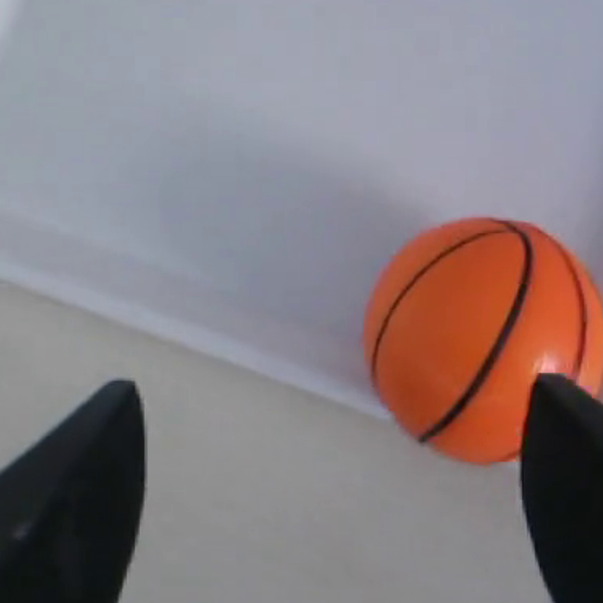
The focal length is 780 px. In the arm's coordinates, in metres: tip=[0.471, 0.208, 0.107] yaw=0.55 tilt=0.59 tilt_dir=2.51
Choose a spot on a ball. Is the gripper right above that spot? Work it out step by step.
Ball: pixel (484, 340)
Where the gripper would land: (390, 416)
Gap right in the image: about 0.021 m
Gap up in the image: about 0.017 m
Image right, in the arm's axes = (cos(yaw), sin(yaw)) = (cos(0.55), sin(0.55)) = (0.853, 0.523)
Image up, in the arm's axes = (-sin(yaw), cos(yaw)) = (-0.523, 0.853)
Move = gap right * image right + gap up * image up = 0.021 * (0.853, 0.523) + 0.017 * (-0.523, 0.853) = (0.009, 0.025) m
Target = tip + move = (0.471, 0.208) + (0.009, 0.025) = (0.480, 0.233) m
Length of the move = sqrt(0.009^2 + 0.025^2) = 0.027 m
Lined up (within 0.02 m)? 0.027 >= 0.02, so no
